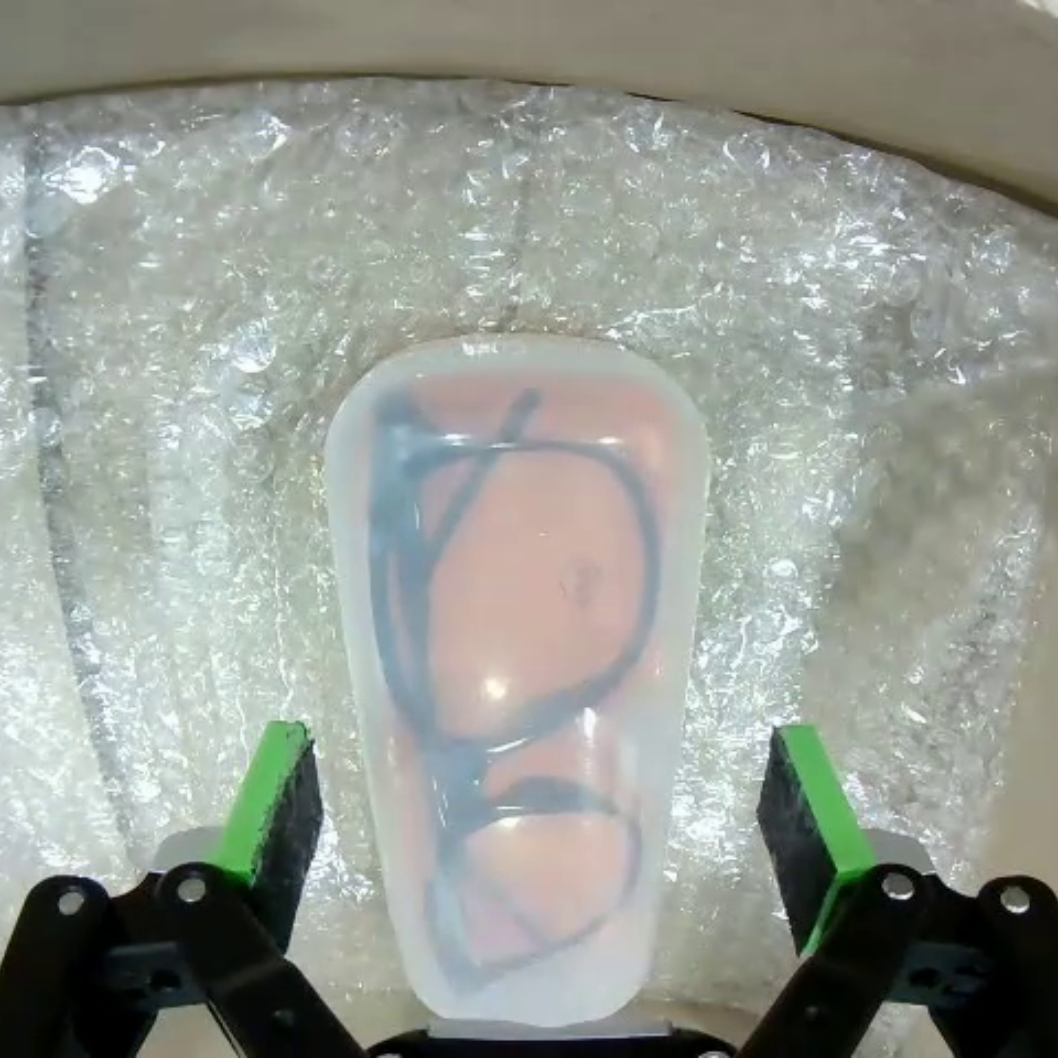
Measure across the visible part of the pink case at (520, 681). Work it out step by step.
Real span: about 6.4 cm
Edge pixels: (351, 681), (686, 681)
Span in the image = 686 - 351 = 335 px
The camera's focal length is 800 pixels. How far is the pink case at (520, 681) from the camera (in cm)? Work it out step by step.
Depth = focal length * real span / span in the image = 800 * 6.4 / 335 = 15.3 cm
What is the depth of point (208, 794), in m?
0.175
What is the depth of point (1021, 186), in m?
0.109
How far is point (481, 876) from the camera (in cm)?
16.3
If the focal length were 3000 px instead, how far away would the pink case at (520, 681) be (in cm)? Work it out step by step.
Depth = focal length * real span / span in the image = 3000 * 6.4 / 335 = 57.3 cm
